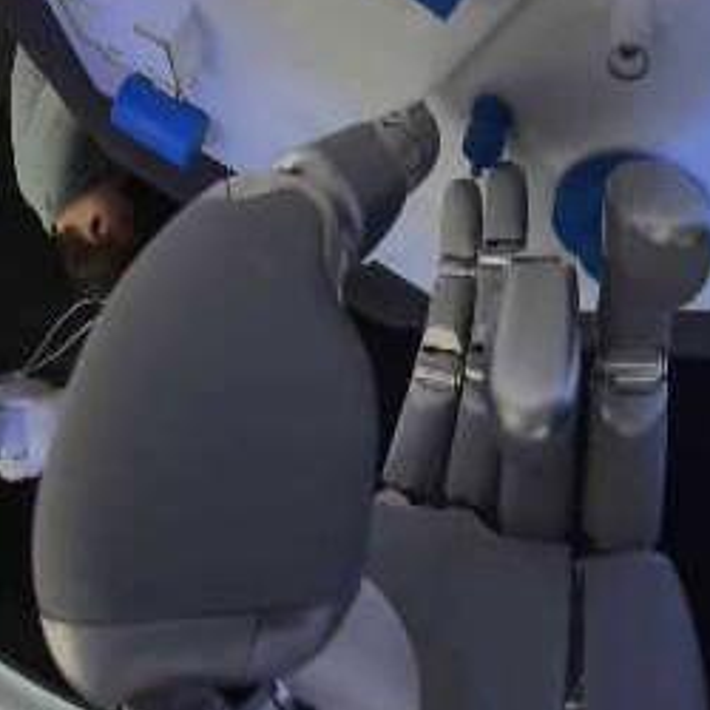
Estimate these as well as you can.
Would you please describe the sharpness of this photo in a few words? Slightly blurry and low-resolution.
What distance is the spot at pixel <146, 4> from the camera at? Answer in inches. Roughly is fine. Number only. 5
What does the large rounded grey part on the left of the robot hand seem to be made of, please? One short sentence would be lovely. It seems to be made of smooth, matte grey plastic or a similar coated material.
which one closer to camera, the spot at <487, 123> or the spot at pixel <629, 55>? spot at pixel <629, 55>
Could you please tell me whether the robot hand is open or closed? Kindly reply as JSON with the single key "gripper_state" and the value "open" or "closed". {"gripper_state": "open"}
